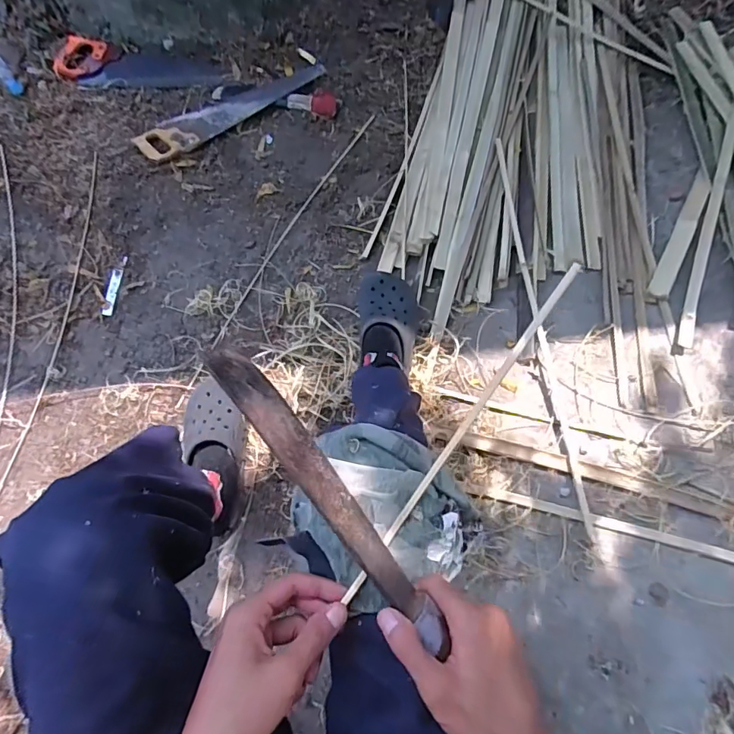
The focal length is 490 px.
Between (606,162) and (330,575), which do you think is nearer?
(330,575)

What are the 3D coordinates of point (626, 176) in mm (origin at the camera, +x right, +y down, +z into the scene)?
(630, -463, 1195)

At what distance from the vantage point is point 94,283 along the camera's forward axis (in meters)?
1.112

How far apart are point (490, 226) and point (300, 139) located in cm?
54.3

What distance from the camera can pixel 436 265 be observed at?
1.104 meters

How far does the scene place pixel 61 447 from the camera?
3.129ft

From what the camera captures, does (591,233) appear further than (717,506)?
Yes

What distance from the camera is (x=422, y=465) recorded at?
453 millimetres

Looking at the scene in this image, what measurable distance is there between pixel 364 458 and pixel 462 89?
1.151m

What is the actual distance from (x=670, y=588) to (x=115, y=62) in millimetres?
1792

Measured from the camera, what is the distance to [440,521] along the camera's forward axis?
1.413 ft

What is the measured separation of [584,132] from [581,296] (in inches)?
18.54

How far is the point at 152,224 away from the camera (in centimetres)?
117.8

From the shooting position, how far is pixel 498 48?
1.276 metres

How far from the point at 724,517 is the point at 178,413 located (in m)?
1.014

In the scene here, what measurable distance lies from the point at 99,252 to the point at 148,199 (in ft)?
0.585

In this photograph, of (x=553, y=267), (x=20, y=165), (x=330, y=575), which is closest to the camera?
(x=330, y=575)

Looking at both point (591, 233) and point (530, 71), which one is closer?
point (591, 233)

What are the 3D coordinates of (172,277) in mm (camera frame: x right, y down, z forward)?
(-441, -204, 1116)

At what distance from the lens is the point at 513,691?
0.353m

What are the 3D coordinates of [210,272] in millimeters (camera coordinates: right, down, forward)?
(-355, -214, 1117)

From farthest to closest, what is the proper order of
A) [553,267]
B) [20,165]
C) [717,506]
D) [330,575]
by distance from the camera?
1. [20,165]
2. [553,267]
3. [717,506]
4. [330,575]

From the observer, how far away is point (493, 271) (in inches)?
42.70
